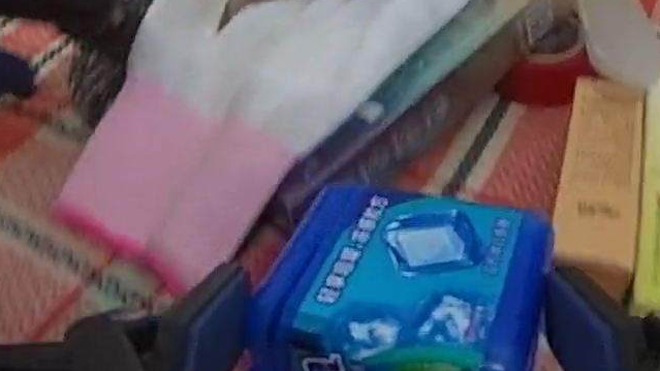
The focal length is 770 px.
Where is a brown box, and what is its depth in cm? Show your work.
Location: (596, 209)
Edge pixels: (558, 185), (640, 192)
Size in pixels = √((640 − 558)² + (192 − 185)²) = 82 px
Actual size ≈ 2.4 cm
Distance = focal length × actual size ÷ size in pixels = 770 × 2.4 ÷ 82 = 22.5 cm
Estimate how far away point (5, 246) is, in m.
0.237
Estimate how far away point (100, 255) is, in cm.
23.4
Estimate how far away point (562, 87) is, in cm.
28.8
